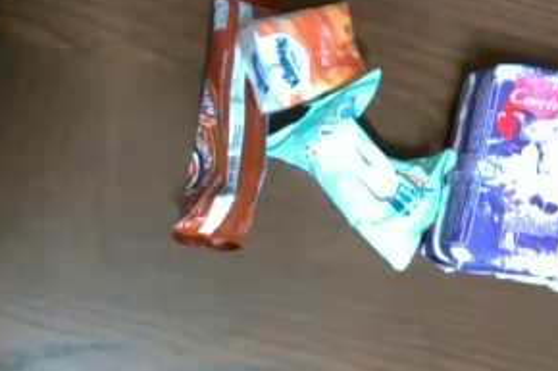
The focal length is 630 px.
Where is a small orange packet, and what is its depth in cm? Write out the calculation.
Position in the image: (299, 45)
Opposite edges: (289, 14), (315, 97)
Size in pixels = √((315 − 289)² + (97 − 14)²) = 87 px
Actual size ≈ 5.0 cm
Distance = focal length × actual size ÷ size in pixels = 630 × 5.0 ÷ 87 = 36.2 cm
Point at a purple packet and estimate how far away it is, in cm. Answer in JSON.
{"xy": [551, 212], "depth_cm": 36.3}
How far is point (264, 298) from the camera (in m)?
0.411
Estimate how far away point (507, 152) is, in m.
0.362
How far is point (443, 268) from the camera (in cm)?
41.9
